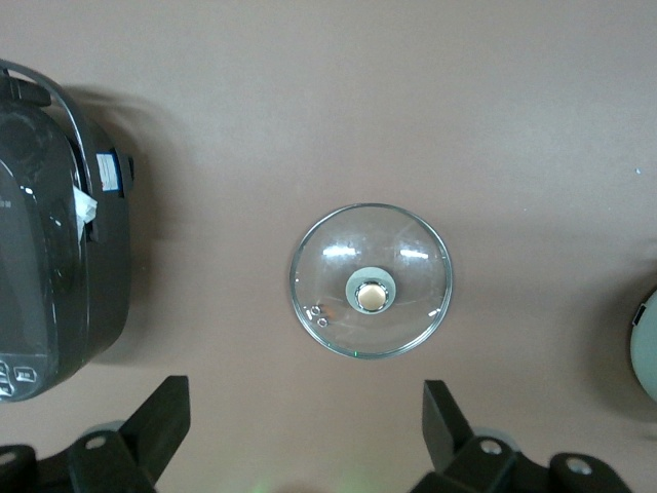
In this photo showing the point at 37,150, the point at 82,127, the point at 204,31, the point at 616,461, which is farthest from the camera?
the point at 616,461

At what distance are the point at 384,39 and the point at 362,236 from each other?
26.9 centimetres

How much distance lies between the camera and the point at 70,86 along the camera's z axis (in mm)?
556

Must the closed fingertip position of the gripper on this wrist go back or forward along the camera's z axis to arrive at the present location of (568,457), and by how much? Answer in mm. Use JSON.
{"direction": "back", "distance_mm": 58}

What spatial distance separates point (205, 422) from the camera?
0.658m

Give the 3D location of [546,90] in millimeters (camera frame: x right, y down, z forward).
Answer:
(292, -217, 535)

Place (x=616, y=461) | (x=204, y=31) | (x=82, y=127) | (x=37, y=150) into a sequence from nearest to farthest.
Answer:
(x=37, y=150), (x=82, y=127), (x=204, y=31), (x=616, y=461)

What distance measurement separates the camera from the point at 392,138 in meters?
0.556

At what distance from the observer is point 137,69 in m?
0.548

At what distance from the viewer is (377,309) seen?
54.1cm

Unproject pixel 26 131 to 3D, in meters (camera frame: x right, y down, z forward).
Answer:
(-0.316, -0.123, 0.408)

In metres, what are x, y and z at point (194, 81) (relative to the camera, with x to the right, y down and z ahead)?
(-0.191, -0.235, 0.550)

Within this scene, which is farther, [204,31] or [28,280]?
[204,31]

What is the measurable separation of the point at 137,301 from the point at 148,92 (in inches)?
12.25

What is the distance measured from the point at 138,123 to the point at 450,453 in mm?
596

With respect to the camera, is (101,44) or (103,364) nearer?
(101,44)

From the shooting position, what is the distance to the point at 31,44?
545 millimetres

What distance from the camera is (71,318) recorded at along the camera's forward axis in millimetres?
447

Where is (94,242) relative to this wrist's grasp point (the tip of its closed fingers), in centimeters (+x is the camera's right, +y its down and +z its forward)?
(-26.6, -7.2, 29.8)

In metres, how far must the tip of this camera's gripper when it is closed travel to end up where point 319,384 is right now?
0.495

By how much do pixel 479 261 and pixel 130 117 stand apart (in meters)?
0.545

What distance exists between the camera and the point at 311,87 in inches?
21.51

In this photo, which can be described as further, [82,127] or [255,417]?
[255,417]

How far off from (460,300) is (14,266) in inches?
21.96

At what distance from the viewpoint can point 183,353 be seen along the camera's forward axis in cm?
63.4

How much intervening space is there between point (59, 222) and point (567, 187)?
25.25 inches

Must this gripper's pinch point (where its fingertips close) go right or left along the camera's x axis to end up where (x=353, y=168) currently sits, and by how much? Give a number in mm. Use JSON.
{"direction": "right", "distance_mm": 42}
